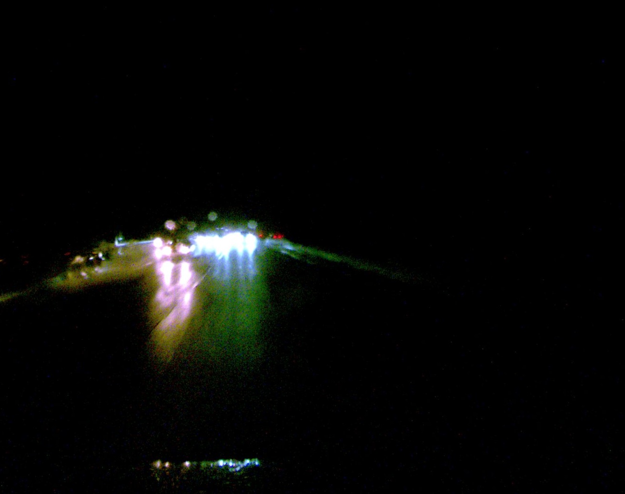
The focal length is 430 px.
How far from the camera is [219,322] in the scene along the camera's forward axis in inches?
311

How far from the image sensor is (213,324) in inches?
308

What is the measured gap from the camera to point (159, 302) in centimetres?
1028

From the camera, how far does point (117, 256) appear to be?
1987 cm

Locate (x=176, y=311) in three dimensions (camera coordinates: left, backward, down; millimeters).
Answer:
(3146, -9051, 1401)

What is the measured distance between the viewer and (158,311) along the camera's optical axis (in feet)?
30.1

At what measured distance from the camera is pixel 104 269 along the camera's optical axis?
17572 millimetres

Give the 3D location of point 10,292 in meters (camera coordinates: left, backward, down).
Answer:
(8.45, -10.50, 1.27)

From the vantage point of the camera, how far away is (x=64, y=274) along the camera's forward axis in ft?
44.6

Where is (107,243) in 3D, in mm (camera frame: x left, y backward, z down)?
(9574, -18074, -141)

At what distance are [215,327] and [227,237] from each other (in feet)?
196

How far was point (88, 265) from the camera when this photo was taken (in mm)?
16029

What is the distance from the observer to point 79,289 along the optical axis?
1306cm
